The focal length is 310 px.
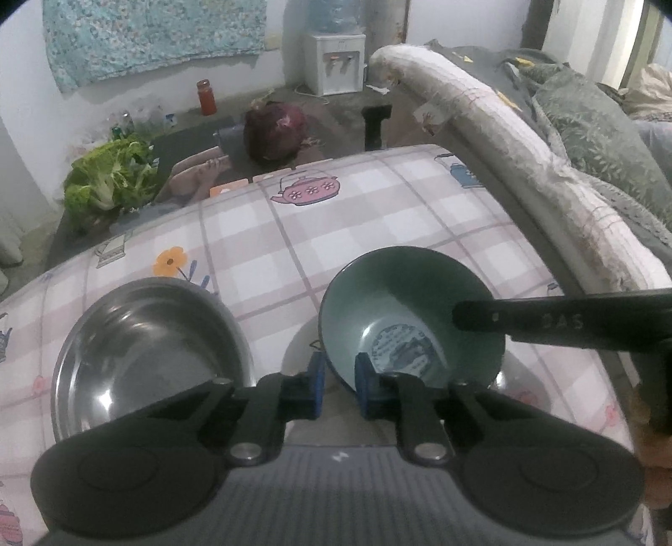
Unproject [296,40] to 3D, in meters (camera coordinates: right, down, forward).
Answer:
(-0.237, -1.357, 1.332)

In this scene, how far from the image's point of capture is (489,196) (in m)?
0.331

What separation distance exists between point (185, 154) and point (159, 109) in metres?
1.214

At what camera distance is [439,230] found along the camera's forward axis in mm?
293

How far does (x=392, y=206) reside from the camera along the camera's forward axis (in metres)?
0.310

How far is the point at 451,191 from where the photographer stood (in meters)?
0.328

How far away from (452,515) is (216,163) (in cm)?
51.1

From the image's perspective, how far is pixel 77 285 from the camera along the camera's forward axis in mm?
252

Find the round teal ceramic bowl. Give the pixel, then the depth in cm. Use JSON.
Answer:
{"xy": [410, 313], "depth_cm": 22.1}

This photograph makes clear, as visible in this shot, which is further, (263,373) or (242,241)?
(242,241)

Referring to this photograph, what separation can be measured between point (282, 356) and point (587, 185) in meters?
0.368

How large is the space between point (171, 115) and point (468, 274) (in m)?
1.813

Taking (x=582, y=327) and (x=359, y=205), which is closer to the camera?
(x=582, y=327)

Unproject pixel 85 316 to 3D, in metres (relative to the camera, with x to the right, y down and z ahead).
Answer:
(-0.198, 0.023, 0.184)

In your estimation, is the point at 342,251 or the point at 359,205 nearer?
the point at 342,251

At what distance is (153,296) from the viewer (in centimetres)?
20.4

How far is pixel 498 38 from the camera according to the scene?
149.7cm

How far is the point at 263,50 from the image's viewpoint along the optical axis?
1.339m
